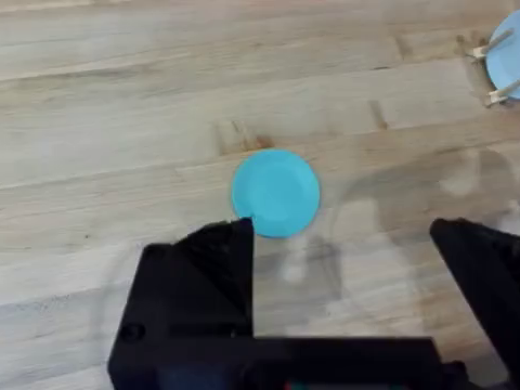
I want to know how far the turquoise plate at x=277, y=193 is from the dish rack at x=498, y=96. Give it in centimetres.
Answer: As the crow flies, the turquoise plate at x=277, y=193 to the dish rack at x=498, y=96 is 35 cm.
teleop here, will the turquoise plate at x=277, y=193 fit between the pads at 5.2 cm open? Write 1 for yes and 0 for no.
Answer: 0
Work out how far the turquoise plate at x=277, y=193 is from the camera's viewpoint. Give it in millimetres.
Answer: From the lens, the turquoise plate at x=277, y=193 is about 512 mm away.
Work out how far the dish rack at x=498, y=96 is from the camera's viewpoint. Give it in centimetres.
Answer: Seen from the camera, the dish rack at x=498, y=96 lies at a depth of 56 cm.
